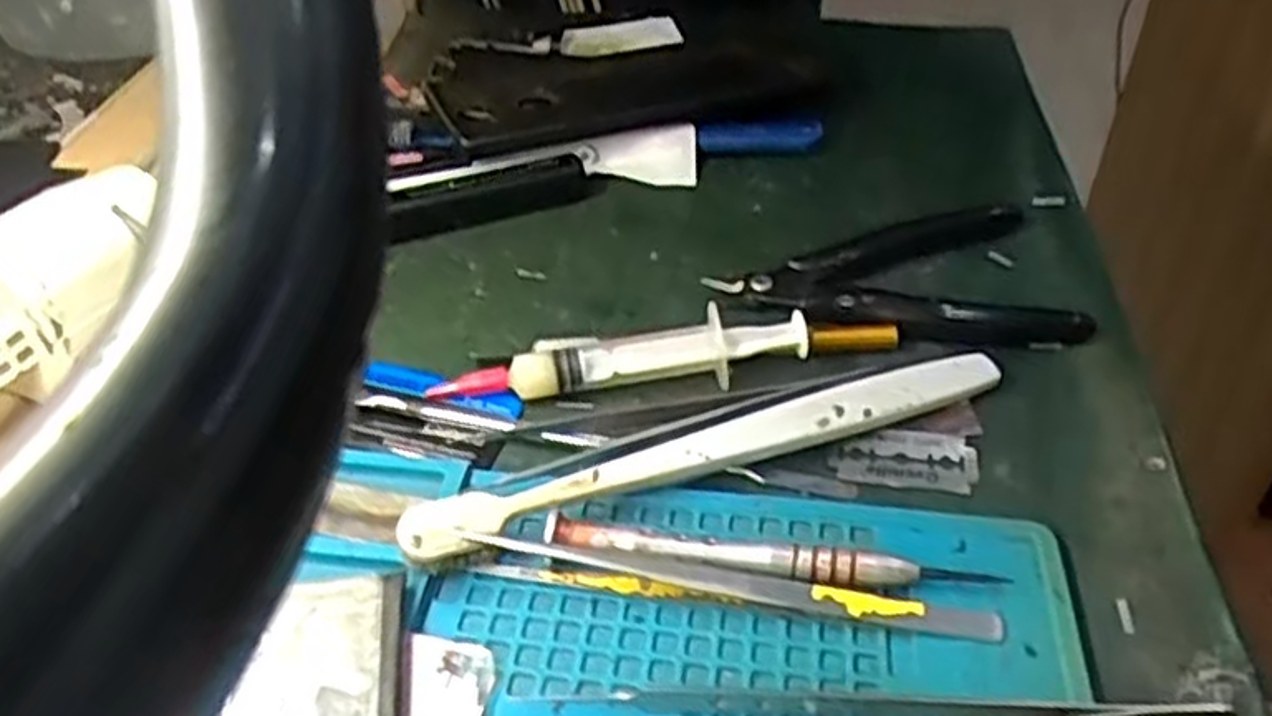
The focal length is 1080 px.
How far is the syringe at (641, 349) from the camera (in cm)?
33.3
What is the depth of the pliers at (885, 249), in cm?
36.6
